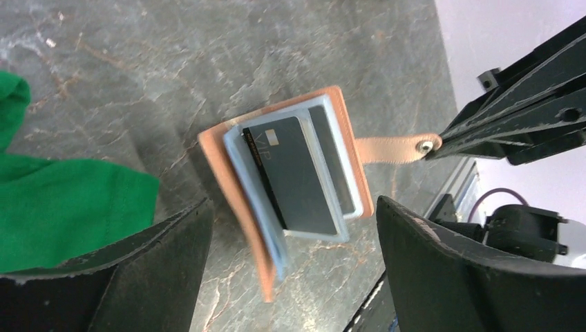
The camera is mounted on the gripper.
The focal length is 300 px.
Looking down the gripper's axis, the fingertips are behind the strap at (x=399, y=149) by 5.8 cm.
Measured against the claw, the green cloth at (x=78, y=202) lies left.
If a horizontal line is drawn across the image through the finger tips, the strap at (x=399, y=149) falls above it.
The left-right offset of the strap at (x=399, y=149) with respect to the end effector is 7.2 cm right.
